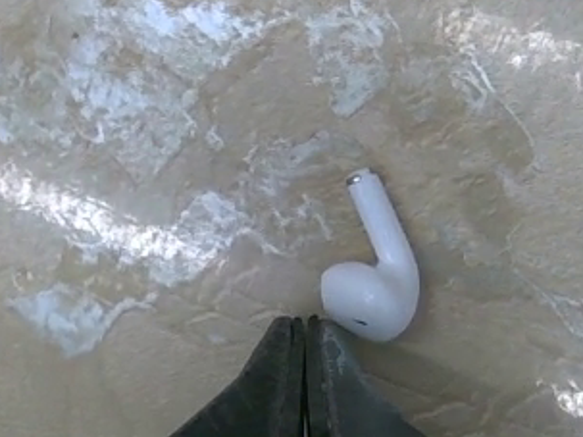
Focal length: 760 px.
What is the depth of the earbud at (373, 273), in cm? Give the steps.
Actual span ≈ 2.6 cm
Edge pixels: (358, 334), (392, 204)
Apparent span = √((392 - 358)² + (334 - 204)²) = 134 px
Distance from the camera = focal length × actual span / apparent span = 760 × 2.6 / 134 = 14.7 cm
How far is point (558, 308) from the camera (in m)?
0.143
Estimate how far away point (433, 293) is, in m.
0.147
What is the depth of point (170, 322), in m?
0.158
